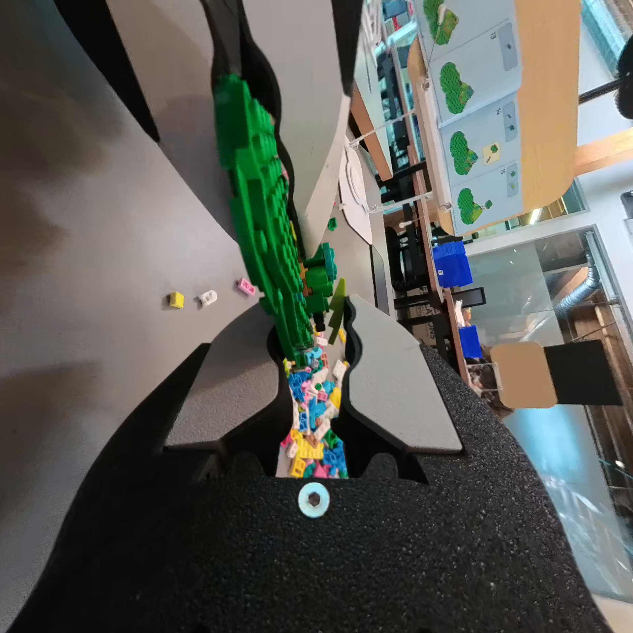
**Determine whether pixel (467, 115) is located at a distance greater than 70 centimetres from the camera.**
nope

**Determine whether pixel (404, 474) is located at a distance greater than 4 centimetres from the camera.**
yep

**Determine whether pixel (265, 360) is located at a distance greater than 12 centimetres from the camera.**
nope

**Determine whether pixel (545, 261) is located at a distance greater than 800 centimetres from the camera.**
nope

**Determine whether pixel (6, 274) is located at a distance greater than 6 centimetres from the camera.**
yep

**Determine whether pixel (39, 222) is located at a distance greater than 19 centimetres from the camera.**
nope

